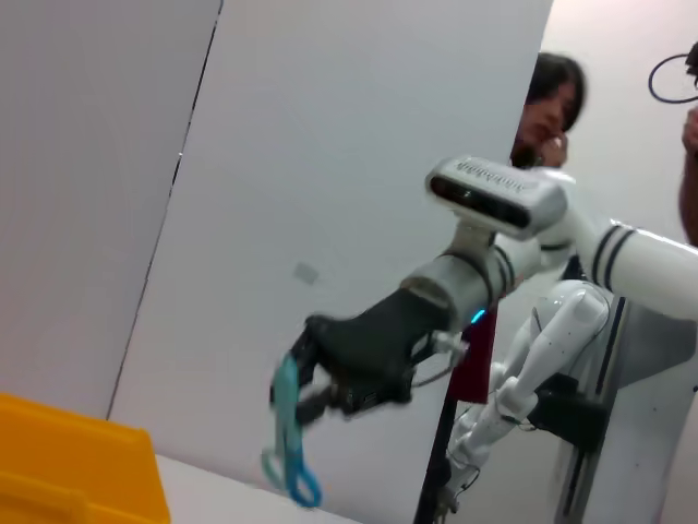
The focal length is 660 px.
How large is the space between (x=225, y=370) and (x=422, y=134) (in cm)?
38.6

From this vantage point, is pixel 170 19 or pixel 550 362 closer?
pixel 170 19

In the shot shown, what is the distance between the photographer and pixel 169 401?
83.8cm

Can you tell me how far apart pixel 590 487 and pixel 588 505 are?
5.2 centimetres

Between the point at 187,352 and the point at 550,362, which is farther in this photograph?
the point at 550,362

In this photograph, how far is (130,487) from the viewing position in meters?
0.505

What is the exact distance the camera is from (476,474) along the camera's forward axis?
1.953 m

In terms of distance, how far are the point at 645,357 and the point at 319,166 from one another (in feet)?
4.674

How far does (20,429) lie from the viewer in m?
0.499

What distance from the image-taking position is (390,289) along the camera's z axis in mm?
821

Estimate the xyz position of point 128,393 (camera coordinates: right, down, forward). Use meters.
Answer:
(-0.269, 0.162, 0.843)

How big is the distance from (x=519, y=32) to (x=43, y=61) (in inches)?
23.33

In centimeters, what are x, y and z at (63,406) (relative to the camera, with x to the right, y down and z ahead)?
(-34.8, 17.8, 84.1)

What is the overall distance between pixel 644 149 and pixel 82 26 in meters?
2.311

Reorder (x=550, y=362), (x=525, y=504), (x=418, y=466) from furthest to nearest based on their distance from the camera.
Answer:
(x=525, y=504) > (x=550, y=362) > (x=418, y=466)

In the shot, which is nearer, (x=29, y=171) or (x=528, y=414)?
(x=29, y=171)

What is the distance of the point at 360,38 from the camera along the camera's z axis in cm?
85.4

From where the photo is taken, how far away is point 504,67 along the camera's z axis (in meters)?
0.838

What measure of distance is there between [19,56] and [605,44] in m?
2.341

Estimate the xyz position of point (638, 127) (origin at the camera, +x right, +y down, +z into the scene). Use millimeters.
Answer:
(1144, -531, 2584)

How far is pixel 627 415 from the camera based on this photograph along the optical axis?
1890mm

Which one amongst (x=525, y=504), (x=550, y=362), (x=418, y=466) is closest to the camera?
(x=418, y=466)

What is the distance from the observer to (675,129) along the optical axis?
8.487 ft
